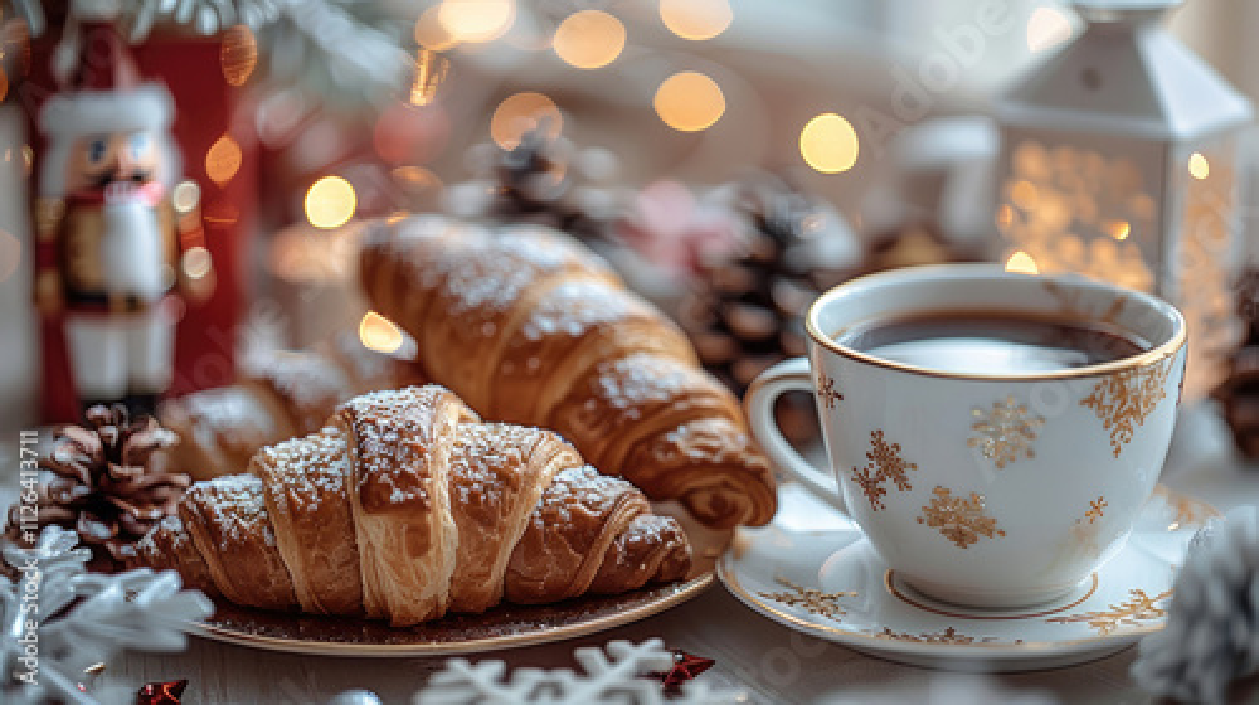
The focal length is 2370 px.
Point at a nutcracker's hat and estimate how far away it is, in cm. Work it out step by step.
Pixel: (101, 89)
Endpoints: (54, 66), (172, 117)
Apparent span = √((172 − 54)² + (117 − 66)²) = 129 px
Real span ≈ 4.1 cm
Depth = focal length × real span / apparent span = 2370 × 4.1 / 129 = 75.3 cm
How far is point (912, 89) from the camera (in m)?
0.967
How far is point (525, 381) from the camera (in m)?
0.728
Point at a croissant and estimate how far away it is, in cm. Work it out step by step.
Pixel: (414, 517)
Endpoints: (137, 547), (676, 522)
Apparent span = √((676 − 137)² + (547 − 522)²) = 540 px
Real span ≈ 14.6 cm
Depth = focal length × real span / apparent span = 2370 × 14.6 / 540 = 64.1 cm
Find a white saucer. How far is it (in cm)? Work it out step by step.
Pixel: (950, 635)
Endpoints: (718, 575), (1167, 600)
Apparent span = √((1167 − 718)² + (600 − 575)²) = 450 px
Real span ≈ 12.4 cm
Depth = focal length × real span / apparent span = 2370 × 12.4 / 450 = 65.3 cm
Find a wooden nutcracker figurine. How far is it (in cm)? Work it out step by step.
Pixel: (117, 222)
Endpoints: (101, 26), (132, 409)
Apparent span = √((132 − 101)² + (409 − 26)²) = 384 px
Real span ≈ 12.3 cm
Depth = focal length × real span / apparent span = 2370 × 12.3 / 384 = 75.9 cm
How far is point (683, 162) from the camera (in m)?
1.046
